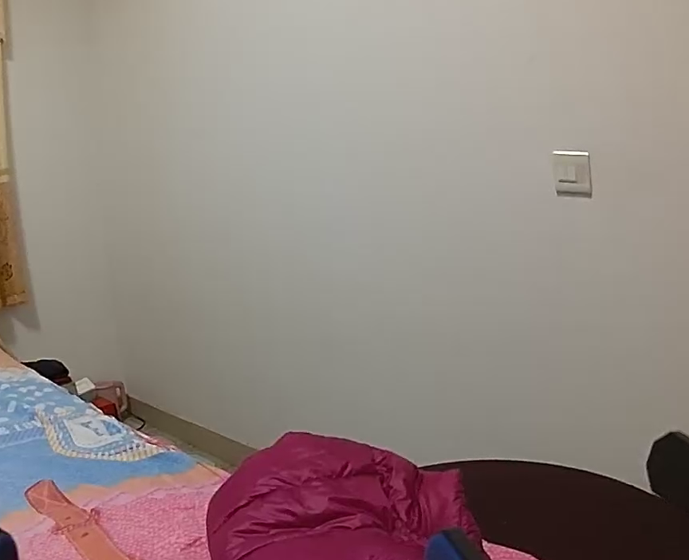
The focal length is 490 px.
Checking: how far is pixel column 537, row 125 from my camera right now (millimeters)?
~1156 millimeters
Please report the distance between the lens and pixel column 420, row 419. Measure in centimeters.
~138 centimeters
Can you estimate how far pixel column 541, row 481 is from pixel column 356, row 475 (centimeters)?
~35 centimeters
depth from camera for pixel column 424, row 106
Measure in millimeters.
~1312 millimeters
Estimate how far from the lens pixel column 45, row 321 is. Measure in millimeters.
~1926 millimeters
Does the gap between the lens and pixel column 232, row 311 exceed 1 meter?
Yep
